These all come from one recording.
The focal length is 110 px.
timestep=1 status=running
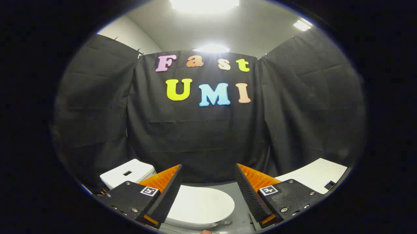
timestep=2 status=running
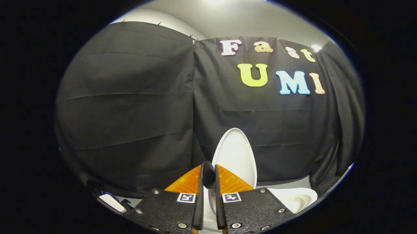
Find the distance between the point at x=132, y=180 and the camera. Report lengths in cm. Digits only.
47.6
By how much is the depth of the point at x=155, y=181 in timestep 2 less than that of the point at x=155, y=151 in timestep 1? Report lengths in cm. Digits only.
43.3
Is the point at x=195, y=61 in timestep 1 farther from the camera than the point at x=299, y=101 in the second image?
yep
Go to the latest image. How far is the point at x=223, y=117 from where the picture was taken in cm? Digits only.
103.4
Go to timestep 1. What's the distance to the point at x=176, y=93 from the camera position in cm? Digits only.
117.6
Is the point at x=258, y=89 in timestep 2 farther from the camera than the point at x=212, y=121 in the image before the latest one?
nope
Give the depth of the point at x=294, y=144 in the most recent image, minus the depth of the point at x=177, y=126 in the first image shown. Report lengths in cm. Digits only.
-34.2
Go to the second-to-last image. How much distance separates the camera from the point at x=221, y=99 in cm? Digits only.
122.0
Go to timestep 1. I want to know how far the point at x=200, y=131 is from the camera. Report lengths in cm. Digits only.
115.6
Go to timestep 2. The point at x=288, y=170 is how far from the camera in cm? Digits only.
79.4
